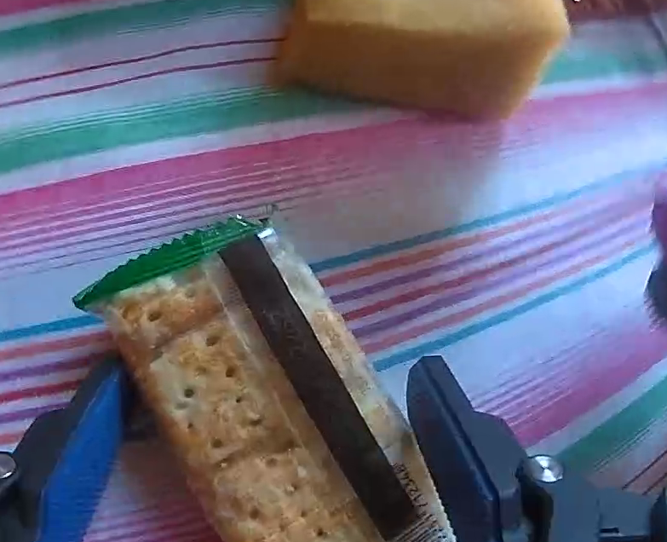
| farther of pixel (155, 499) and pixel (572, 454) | pixel (572, 454) |
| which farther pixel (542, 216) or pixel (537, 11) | pixel (542, 216) |
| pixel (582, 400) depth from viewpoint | 151 millimetres |
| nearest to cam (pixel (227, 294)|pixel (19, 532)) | pixel (19, 532) |
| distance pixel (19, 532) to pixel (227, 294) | 64 millimetres |
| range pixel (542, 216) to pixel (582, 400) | 62 millimetres |
